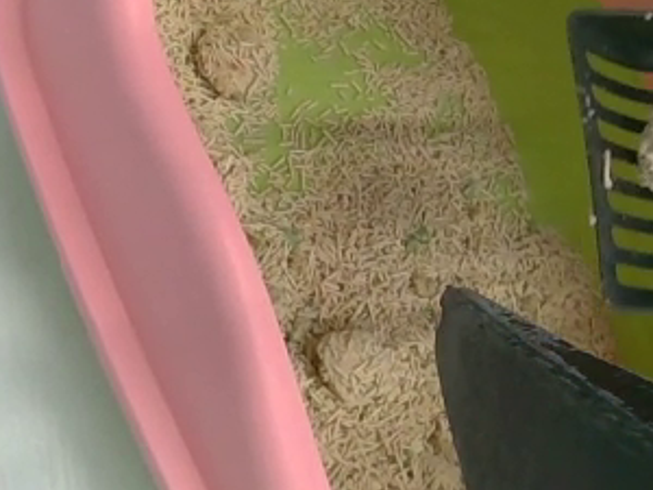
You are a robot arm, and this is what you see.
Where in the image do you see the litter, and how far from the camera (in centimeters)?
(358, 194), 41.4 cm
